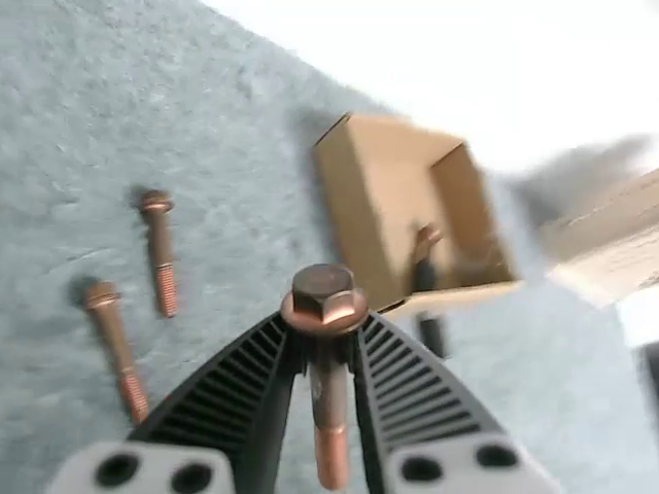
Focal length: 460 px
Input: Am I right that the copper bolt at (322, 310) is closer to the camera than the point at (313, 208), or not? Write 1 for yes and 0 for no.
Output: 1
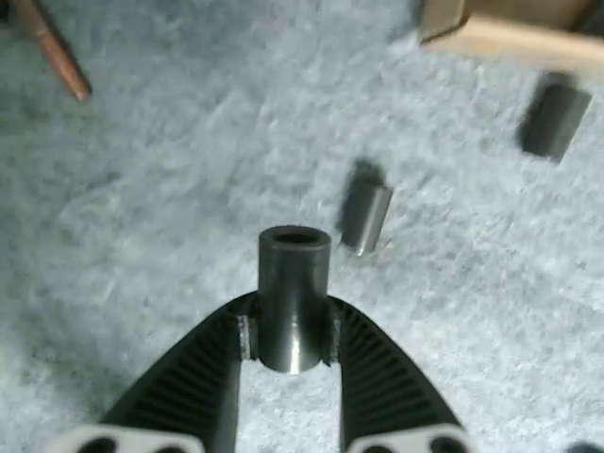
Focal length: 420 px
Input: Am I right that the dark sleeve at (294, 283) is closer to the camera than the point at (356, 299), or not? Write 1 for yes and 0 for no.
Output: 1
